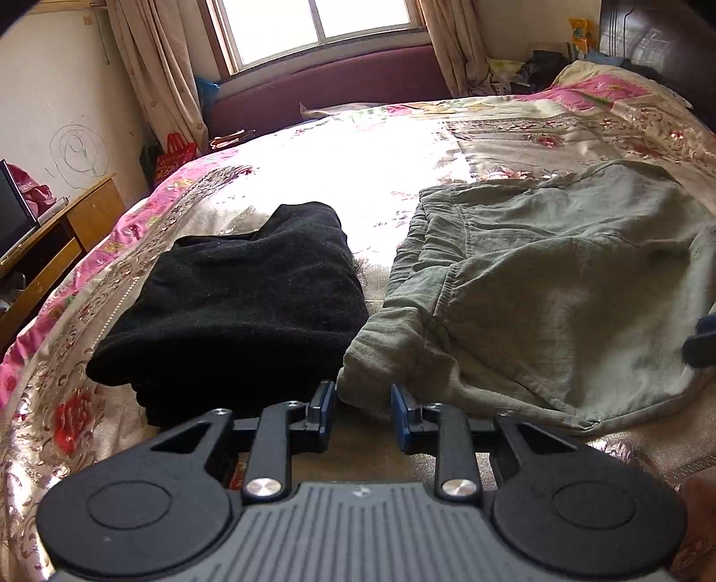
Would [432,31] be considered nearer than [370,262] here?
No

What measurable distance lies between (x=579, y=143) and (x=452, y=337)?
65.0cm

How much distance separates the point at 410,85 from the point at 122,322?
219.2cm

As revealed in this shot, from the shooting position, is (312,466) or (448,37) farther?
(448,37)

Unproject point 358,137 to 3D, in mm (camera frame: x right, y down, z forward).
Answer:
(-2, -439, 771)

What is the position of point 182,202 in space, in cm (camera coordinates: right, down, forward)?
(-43.9, -26.8, 71.8)

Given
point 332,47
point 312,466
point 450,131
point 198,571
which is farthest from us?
point 332,47

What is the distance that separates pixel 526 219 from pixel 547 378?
0.214 metres

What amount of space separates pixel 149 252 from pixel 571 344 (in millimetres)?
642

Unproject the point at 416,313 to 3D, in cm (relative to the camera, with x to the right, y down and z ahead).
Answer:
(3.3, 0.2, 19.1)

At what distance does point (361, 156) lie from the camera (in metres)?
0.620

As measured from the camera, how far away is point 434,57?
1660 millimetres

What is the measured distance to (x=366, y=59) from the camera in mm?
1712

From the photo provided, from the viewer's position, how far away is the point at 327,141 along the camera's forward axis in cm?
80.7

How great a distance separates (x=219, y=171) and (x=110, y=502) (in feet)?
3.161

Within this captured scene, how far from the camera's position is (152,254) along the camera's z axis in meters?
0.506

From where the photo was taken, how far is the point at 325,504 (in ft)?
0.182

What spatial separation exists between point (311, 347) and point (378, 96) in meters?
2.149

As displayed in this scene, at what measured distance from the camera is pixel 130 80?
1.557 metres

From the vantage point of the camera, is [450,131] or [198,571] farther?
[450,131]

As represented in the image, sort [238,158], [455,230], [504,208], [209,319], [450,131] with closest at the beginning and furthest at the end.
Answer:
[209,319] → [455,230] → [504,208] → [450,131] → [238,158]

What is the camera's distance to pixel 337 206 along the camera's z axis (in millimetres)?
448

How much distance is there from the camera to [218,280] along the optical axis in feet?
0.853
